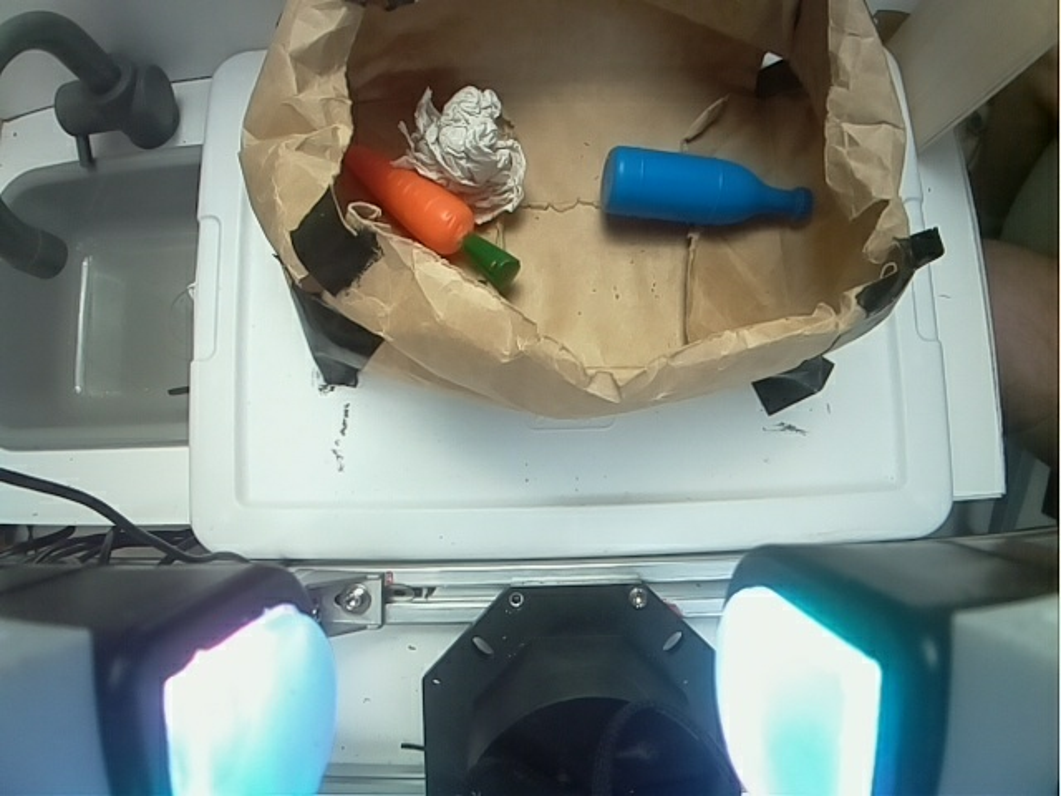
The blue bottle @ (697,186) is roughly 33 mm across.
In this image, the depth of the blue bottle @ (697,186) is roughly 268 mm.
